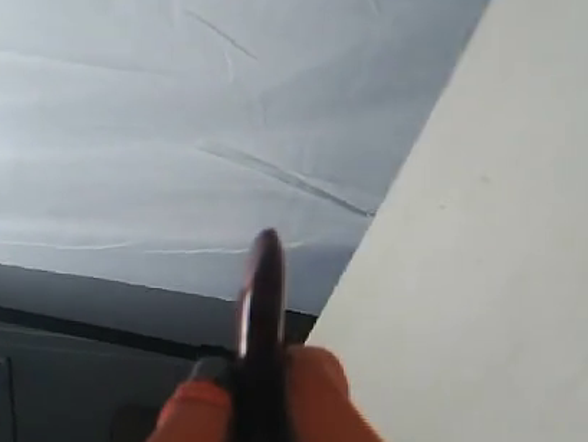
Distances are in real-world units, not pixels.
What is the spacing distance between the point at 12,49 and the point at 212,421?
1.755ft

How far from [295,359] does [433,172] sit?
31.6cm

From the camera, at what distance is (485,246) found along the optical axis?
34.0cm

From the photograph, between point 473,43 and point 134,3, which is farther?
point 134,3

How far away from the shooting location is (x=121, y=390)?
164.7 centimetres

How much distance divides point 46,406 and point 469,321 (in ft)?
5.231

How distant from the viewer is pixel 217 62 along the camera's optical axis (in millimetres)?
567

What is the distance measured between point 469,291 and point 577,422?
10.2 cm

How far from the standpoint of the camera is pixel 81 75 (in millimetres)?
576

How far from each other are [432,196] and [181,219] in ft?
1.183

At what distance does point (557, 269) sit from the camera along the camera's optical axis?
0.921 ft

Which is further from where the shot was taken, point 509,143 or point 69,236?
point 69,236

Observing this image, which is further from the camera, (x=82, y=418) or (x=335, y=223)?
(x=82, y=418)

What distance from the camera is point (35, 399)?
168.7 cm

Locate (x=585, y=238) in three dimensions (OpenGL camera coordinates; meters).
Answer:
(0.106, -0.006, -0.266)

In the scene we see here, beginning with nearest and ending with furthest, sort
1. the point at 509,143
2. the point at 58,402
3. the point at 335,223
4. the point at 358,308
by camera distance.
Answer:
the point at 509,143
the point at 358,308
the point at 335,223
the point at 58,402

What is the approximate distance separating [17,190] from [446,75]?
16.41 inches

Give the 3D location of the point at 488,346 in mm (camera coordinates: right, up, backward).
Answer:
(87, -56, -325)

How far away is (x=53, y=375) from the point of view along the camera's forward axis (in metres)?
1.594

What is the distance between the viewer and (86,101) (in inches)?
23.53

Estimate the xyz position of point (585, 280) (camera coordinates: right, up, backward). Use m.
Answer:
(0.104, -0.021, -0.263)

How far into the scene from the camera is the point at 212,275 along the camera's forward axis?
0.779 m

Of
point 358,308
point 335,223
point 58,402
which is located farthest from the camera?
point 58,402
